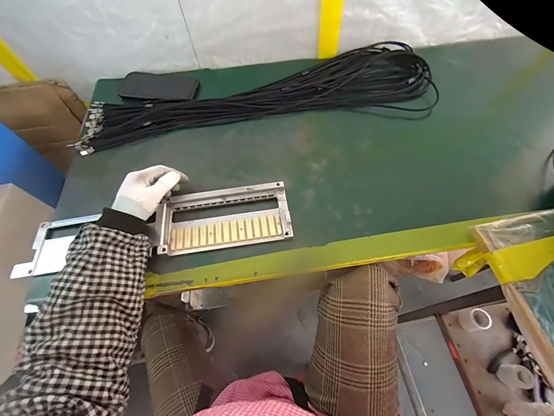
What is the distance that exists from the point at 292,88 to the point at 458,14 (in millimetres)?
403

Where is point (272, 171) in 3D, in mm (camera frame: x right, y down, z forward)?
(-9, -65, 448)

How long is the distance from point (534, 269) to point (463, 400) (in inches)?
28.19

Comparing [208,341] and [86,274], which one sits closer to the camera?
[86,274]

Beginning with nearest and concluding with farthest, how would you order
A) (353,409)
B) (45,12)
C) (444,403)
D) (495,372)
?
(353,409)
(45,12)
(495,372)
(444,403)

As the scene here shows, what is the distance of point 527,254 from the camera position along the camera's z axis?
1.109ft

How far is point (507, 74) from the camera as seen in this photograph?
2.041 ft

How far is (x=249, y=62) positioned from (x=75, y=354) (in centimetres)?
59.7

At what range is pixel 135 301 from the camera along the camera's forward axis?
32.1 cm

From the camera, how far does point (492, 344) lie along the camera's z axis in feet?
1.882

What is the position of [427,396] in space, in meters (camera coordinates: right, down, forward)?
(0.500, 0.625, 0.844)

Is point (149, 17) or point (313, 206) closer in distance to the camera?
point (313, 206)

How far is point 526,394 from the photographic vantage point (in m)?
0.538

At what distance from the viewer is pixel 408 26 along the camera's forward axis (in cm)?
55.4

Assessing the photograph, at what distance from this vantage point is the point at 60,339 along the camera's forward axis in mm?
268

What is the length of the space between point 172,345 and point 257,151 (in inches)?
17.02

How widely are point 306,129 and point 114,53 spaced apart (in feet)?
1.405

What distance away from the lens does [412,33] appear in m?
0.566

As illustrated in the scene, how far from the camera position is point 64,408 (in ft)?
0.816

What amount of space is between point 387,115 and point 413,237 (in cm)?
26.1

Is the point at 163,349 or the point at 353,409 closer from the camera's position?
the point at 353,409

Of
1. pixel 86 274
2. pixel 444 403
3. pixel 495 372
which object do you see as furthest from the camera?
pixel 444 403

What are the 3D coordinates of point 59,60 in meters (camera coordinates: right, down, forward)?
(-0.469, -0.317, 0.548)
